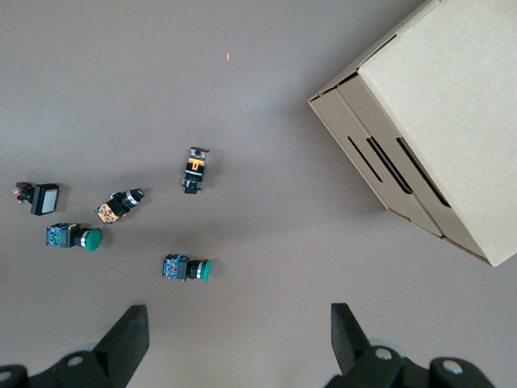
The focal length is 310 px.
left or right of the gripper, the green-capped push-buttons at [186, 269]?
Left
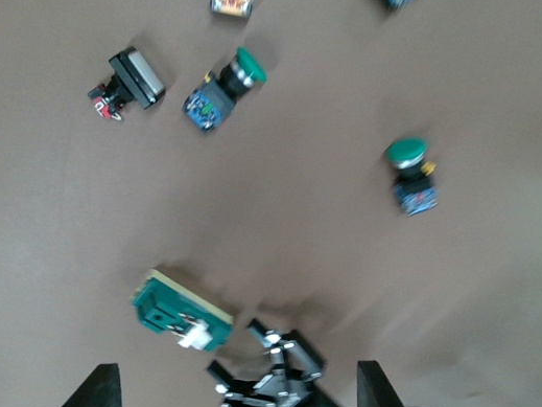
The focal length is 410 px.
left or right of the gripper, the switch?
Left
